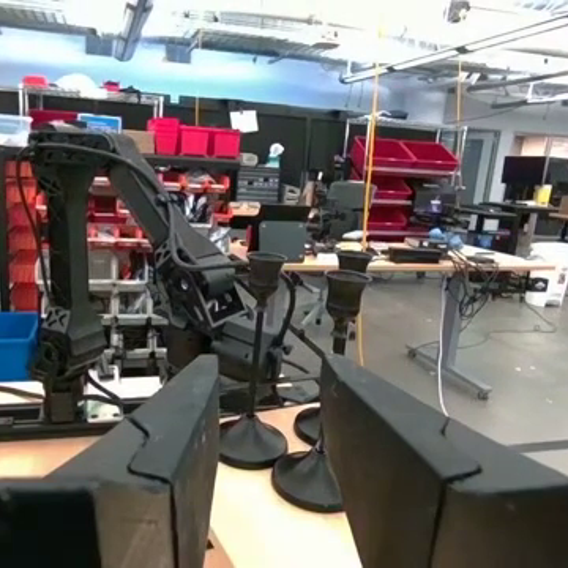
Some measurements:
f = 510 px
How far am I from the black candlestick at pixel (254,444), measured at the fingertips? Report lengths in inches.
13.1 inches.
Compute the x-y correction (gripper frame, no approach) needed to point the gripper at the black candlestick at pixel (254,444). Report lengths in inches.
Right 0.8 inches, down 8.5 inches.
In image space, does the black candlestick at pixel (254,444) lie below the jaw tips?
Yes.
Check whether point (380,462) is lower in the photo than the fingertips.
Yes.
